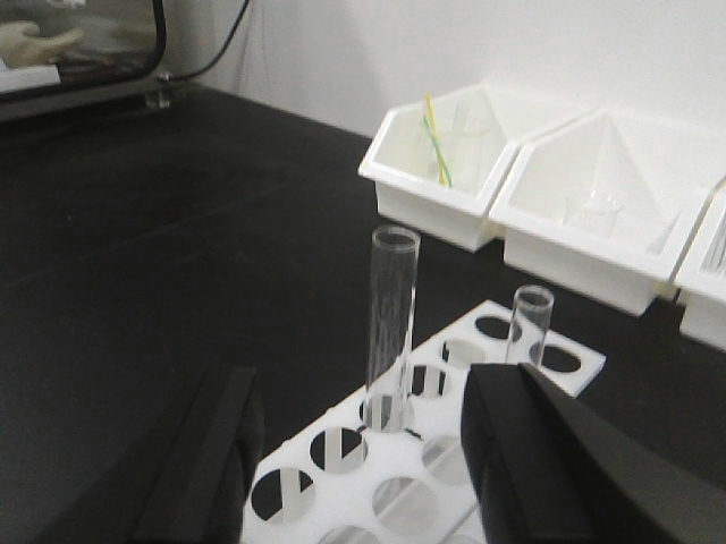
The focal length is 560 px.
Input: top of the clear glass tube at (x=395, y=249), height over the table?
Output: Roughly 0.207 m.
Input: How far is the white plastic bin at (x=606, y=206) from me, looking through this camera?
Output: Roughly 0.620 m.
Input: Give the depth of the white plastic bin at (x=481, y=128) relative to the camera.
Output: Roughly 0.718 m.
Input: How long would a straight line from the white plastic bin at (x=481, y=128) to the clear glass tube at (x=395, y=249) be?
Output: Roughly 0.567 m.
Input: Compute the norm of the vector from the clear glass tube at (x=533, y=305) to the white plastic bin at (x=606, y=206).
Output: Roughly 0.452 m.
